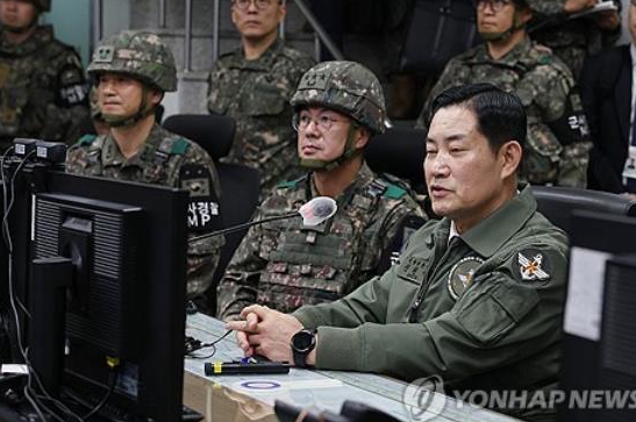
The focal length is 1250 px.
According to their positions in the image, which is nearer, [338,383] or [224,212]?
[338,383]

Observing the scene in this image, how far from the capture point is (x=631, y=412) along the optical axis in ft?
4.91

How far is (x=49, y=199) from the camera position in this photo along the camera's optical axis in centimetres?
225

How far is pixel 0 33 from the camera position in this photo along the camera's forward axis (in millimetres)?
6366

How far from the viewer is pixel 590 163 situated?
5.02 meters

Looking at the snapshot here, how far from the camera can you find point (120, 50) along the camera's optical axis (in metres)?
4.44

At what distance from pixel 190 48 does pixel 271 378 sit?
421 centimetres

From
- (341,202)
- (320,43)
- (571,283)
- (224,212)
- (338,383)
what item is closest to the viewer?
(571,283)

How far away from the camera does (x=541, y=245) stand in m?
2.66

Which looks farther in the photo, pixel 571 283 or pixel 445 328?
pixel 445 328

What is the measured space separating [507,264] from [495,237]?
0.15m

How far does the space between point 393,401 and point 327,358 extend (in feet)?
0.89

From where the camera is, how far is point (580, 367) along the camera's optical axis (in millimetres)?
1567

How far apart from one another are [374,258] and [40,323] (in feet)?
5.29

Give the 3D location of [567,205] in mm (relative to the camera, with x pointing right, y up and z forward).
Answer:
(590, 14, 2961)

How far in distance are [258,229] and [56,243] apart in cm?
155

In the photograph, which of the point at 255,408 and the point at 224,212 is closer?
the point at 255,408

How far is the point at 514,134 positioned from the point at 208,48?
162 inches

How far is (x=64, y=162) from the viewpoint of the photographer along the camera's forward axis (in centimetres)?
238

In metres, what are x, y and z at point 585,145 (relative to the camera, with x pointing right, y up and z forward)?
(1.04, 0.25, 4.90)

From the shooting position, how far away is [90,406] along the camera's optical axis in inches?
87.7

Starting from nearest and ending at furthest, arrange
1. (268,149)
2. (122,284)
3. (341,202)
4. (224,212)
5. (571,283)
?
(571,283) < (122,284) < (341,202) < (224,212) < (268,149)

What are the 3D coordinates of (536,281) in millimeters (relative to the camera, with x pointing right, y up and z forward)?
(452, -147, 2595)
